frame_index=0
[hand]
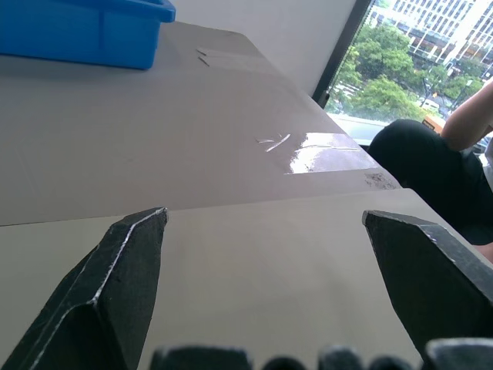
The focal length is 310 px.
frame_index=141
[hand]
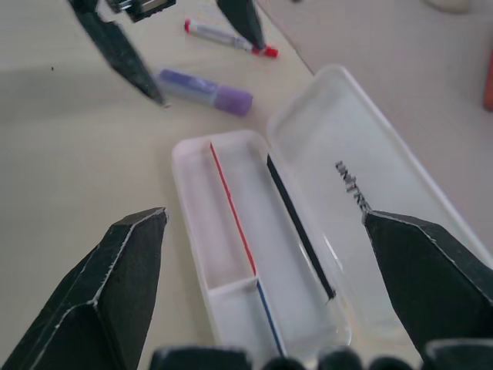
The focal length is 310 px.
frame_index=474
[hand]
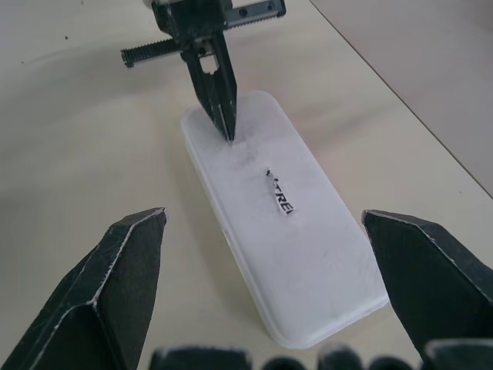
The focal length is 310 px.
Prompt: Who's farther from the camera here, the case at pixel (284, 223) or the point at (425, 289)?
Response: case at pixel (284, 223)

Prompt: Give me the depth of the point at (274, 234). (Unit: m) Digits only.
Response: 0.202

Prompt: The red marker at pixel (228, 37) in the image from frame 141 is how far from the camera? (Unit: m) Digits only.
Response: 0.379

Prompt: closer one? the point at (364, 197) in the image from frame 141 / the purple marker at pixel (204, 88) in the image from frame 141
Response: point at (364, 197) in the image from frame 141

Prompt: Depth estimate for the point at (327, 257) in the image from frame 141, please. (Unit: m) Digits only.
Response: 0.233

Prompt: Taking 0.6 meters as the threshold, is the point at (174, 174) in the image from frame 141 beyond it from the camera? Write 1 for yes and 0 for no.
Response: 0

